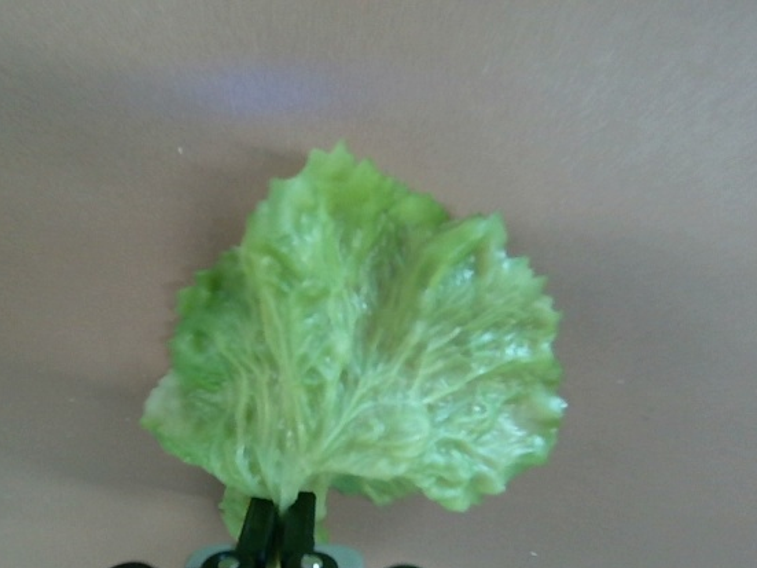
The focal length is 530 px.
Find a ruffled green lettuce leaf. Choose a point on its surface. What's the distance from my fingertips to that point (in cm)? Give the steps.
Where the fingertips would meet: pixel (285, 526), depth ≈ 16.4 cm
Ruffled green lettuce leaf: pixel (359, 372), depth ≈ 14.0 cm
Forward = object depth - fingertip depth = 14.0 - 16.4 = -2.4 cm
Right of the fingertips ≈ 2.1 cm
Down from the fingertips ≈ -4.9 cm
Distance = √(forward² + right² + down²) = √((-2.4)² + 2.1² + (-4.9)²) = 5.8 cm
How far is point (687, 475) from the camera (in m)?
0.181
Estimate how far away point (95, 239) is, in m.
0.148
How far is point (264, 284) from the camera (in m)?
0.132
